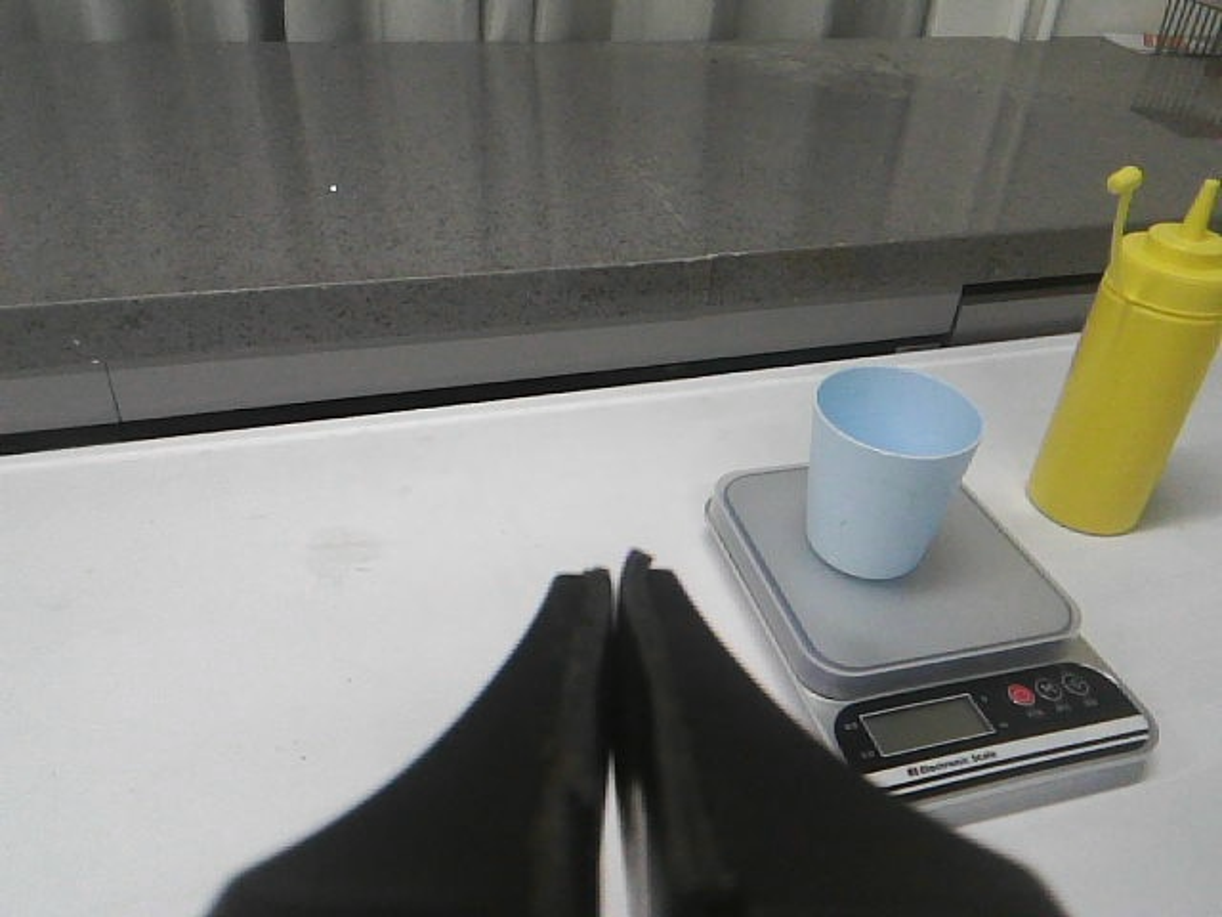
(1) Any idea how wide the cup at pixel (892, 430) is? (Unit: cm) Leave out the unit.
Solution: 6.4
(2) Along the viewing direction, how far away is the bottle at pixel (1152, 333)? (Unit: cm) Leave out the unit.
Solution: 46.8
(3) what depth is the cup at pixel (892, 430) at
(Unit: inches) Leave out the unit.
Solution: 18.0
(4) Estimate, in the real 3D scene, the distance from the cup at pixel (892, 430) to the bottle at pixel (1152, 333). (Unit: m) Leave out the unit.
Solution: 0.140
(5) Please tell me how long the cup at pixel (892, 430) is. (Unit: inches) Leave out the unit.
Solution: 3.9
